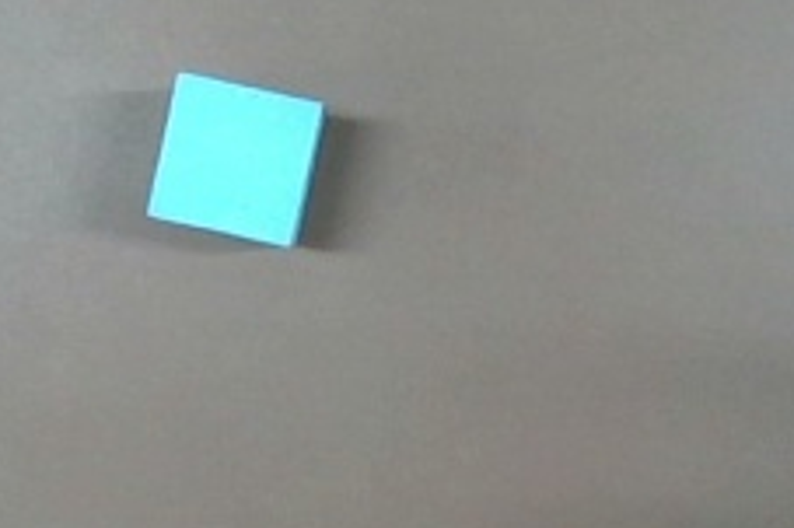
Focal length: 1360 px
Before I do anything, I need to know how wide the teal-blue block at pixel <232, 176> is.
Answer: 2.4 inches
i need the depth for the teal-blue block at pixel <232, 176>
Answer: 21.4 inches
